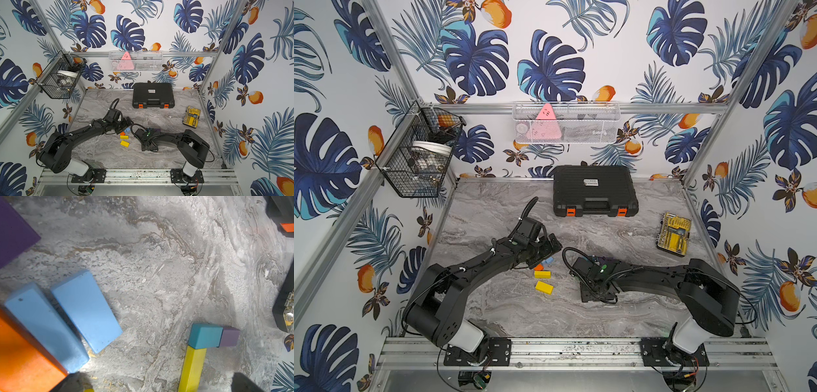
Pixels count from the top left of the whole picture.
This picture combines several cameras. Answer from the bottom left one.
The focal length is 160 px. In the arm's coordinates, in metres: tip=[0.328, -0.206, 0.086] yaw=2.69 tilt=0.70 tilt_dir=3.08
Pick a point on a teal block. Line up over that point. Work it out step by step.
Teal block: pixel (205, 336)
Going straight down, the gripper lands at: (115, 341)
Error right in the image ≈ 0.131 m
Error up in the image ≈ -0.034 m (measured parallel to the ground, though from here the point appears above the landing spot)
Image right, in the arm's axes = (cos(yaw), sin(yaw)) = (cos(2.69), sin(2.69)) = (-0.900, 0.436)
Image up, in the arm's axes = (-sin(yaw), cos(yaw)) = (-0.436, -0.900)
Move = error right * image right + error up * image up = 0.131 * (-0.900, 0.436) + (-0.034) * (-0.436, -0.900) = (-0.103, 0.088) m
Target = tip + move = (0.328, -0.206) + (-0.103, 0.088) = (0.225, -0.118) m
Distance to move = sqrt((-0.103)^2 + 0.088^2) = 0.135 m
Lined up already (within 0.02 m)? 0.135 >= 0.02, so no
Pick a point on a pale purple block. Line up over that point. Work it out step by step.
Pale purple block: pixel (229, 336)
Going straight down, the gripper lands at: (115, 341)
Error right in the image ≈ 0.196 m
Error up in the image ≈ -0.055 m (measured parallel to the ground, though from here the point appears above the landing spot)
Image right, in the arm's axes = (cos(yaw), sin(yaw)) = (cos(2.69), sin(2.69)) = (-0.900, 0.436)
Image up, in the arm's axes = (-sin(yaw), cos(yaw)) = (-0.436, -0.900)
Move = error right * image right + error up * image up = 0.196 * (-0.900, 0.436) + (-0.055) * (-0.436, -0.900) = (-0.152, 0.135) m
Target = tip + move = (0.328, -0.206) + (-0.152, 0.135) = (0.176, -0.071) m
Distance to move = sqrt((-0.152)^2 + 0.135^2) = 0.203 m
Lined up already (within 0.02 m)? 0.203 >= 0.02, so no
